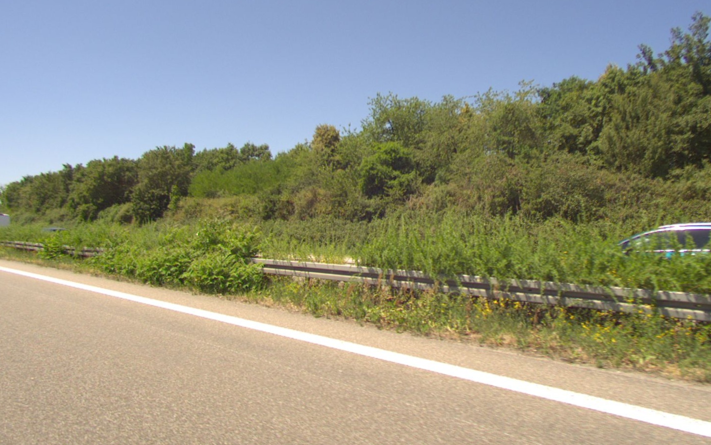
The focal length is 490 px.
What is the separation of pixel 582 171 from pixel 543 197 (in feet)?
8.79

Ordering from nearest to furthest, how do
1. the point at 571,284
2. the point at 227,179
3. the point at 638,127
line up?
the point at 571,284
the point at 638,127
the point at 227,179

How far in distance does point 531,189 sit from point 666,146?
25.0ft

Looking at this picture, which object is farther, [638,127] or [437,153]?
[437,153]

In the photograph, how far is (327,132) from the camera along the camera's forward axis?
195ft

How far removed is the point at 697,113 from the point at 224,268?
27.4 metres

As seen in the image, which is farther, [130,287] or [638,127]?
[638,127]

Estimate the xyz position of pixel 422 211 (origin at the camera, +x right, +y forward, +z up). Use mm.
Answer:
(5037, 36725, 829)

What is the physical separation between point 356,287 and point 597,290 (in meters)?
4.95

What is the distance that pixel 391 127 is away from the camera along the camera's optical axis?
45120 mm

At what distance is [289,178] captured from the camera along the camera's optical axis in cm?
6020

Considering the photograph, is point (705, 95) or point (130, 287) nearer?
point (130, 287)

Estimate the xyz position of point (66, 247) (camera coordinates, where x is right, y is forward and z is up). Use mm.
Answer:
(-11517, 19990, -960)

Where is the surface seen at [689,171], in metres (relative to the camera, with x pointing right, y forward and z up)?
(17.48, 25.28, 2.59)

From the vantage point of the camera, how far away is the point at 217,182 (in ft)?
219

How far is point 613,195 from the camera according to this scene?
91.1 ft

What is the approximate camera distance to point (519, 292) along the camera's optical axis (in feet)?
22.1

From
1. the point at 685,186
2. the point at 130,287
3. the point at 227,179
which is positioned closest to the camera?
the point at 130,287

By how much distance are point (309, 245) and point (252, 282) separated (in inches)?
56.0

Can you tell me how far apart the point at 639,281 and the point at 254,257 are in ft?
26.5

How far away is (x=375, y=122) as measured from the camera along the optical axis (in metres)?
44.3

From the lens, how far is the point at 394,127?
44.6 m

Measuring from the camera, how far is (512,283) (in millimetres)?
6941
